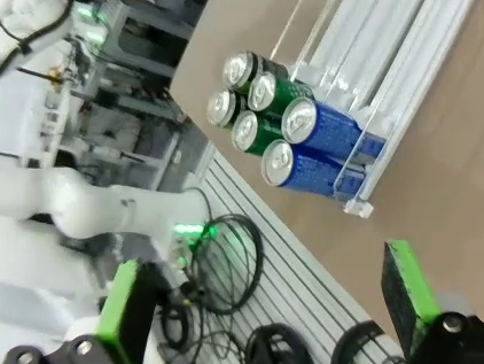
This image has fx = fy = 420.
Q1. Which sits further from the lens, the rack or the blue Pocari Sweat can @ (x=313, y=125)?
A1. rack

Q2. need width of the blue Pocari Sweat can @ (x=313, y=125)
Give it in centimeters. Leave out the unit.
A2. 4.8

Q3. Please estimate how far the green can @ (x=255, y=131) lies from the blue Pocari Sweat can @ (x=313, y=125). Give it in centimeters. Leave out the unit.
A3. 9.4

